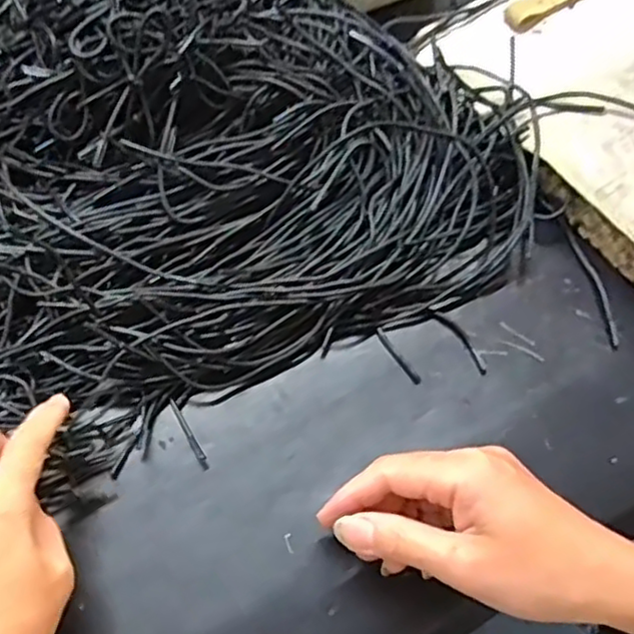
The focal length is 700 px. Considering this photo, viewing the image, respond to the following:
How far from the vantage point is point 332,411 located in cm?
37.6

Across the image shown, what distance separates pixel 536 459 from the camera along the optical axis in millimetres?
374

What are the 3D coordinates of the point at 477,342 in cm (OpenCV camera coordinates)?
(8.6, 1.8, 40.8)

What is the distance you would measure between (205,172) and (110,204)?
0.056 meters

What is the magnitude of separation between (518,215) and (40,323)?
0.277 meters

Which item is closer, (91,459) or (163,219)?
(91,459)

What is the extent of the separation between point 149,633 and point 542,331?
0.877ft

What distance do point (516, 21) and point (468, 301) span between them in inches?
7.50

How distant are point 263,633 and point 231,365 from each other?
14.1 cm

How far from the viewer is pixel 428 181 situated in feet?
1.413

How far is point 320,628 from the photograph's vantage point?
1.039 feet

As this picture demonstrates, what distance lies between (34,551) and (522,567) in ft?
0.663

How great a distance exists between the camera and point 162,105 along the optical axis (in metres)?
0.408

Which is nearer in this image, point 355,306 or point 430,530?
point 430,530

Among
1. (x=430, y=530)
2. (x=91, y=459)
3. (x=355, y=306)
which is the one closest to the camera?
(x=430, y=530)

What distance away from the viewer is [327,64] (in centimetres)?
44.2

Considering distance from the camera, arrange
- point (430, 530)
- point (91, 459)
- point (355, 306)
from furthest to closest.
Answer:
point (355, 306) → point (91, 459) → point (430, 530)

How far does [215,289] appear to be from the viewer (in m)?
0.386

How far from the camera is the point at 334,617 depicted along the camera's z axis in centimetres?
31.9

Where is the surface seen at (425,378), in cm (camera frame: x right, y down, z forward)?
(5.6, 3.6, 39.3)

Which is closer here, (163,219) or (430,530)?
(430,530)

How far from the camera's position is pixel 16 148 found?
1.327ft

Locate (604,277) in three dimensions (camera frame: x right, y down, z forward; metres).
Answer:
(0.157, -0.017, 0.431)
